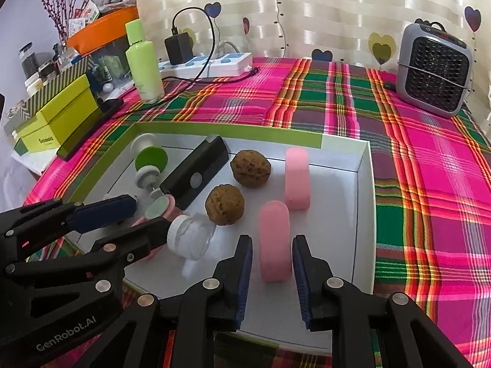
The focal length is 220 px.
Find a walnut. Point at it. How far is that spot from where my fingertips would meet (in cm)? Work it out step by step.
Where the fingertips would meet: pixel (271, 247), depth: about 12.9 cm
Walnut: pixel (250, 168), depth: about 15.7 cm
Forward = object depth - fingertip depth = 15.7 - 12.9 = 2.8 cm
Right of the fingertips: about -1.5 cm
Down from the fingertips: about -5.1 cm
Distance = sqrt(forward^2 + right^2 + down^2) = sqrt(2.8^2 + (-1.5)^2 + (-5.1)^2) = 6.0 cm
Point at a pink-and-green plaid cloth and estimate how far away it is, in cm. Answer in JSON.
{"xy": [452, 241], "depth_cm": 12.8}
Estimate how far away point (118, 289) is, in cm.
6.6
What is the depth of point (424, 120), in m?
0.24
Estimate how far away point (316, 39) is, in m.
0.38
